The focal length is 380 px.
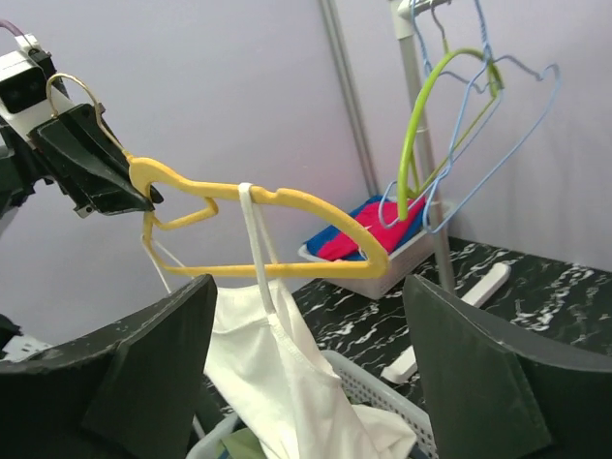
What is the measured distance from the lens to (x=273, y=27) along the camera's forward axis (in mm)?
911

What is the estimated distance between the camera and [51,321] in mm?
775

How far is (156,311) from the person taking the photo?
0.103 meters

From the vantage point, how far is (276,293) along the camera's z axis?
31.0cm

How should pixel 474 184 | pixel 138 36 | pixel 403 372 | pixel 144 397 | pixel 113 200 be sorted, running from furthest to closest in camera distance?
pixel 474 184, pixel 138 36, pixel 403 372, pixel 113 200, pixel 144 397

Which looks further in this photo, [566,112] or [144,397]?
[566,112]

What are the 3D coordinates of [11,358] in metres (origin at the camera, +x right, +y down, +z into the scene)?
(-0.399, 0.175, 0.511)

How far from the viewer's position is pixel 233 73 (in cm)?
88.1

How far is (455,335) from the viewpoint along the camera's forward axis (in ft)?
0.304

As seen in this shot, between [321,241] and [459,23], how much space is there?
56.0 centimetres

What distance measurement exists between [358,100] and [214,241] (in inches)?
21.38

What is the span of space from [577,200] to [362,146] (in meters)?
0.557

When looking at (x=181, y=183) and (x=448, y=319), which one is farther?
(x=181, y=183)

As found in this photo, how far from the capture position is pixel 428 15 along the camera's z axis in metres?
0.763

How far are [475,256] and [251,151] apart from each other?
0.596m

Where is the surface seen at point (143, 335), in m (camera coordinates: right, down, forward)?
(-0.037, 0.024, 0.086)

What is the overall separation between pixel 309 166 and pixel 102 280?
1.869 feet

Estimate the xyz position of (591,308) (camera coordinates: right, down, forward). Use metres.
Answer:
(0.493, 0.137, 0.641)

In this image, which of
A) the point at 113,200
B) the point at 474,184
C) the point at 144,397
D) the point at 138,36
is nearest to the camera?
the point at 144,397

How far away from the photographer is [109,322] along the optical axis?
2.736ft

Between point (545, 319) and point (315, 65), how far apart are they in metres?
0.780

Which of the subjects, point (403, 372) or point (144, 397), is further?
point (403, 372)

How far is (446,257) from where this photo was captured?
644 millimetres
